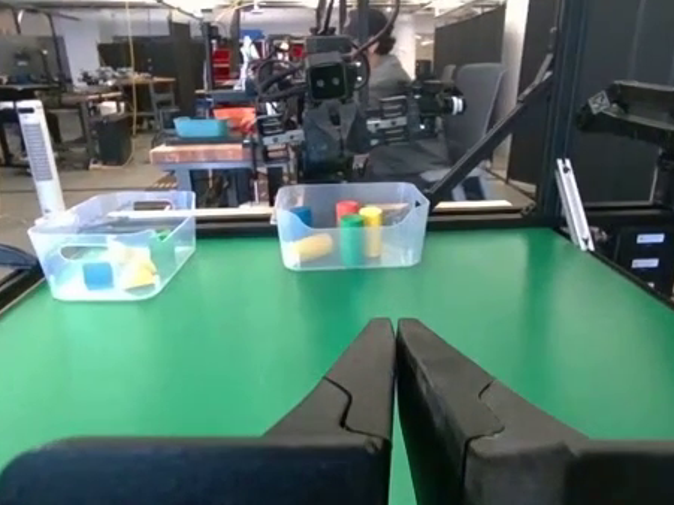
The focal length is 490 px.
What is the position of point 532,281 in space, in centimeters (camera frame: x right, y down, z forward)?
(23.8, 3.5, 57.8)

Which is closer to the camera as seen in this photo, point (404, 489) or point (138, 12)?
point (404, 489)

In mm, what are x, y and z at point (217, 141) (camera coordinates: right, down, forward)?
(-447, -417, 1838)

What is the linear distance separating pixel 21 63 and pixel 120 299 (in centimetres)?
489.8

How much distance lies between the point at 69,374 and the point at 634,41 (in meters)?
2.43

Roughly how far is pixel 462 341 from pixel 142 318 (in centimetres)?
33.4

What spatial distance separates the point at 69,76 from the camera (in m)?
4.61

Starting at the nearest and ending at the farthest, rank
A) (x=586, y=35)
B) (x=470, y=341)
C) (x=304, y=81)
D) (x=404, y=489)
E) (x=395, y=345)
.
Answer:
(x=395, y=345)
(x=404, y=489)
(x=470, y=341)
(x=304, y=81)
(x=586, y=35)

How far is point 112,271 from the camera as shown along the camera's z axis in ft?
1.81

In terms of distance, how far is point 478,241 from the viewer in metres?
0.72

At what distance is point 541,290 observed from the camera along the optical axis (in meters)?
0.56

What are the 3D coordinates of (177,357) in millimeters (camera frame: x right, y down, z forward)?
(-147, 97, 450)

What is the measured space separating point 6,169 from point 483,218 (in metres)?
6.01

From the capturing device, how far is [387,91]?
60.5 cm

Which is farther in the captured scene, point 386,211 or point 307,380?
point 386,211

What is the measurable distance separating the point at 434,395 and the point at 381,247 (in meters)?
0.55

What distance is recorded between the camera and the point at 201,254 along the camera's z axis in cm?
70.0

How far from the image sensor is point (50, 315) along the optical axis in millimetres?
539

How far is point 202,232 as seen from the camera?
770 mm

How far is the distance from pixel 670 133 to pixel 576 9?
0.24 m

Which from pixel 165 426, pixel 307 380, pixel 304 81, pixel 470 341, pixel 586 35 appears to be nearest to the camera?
pixel 165 426

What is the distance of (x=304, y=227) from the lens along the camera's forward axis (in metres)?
0.61

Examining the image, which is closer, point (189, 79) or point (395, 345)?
point (395, 345)
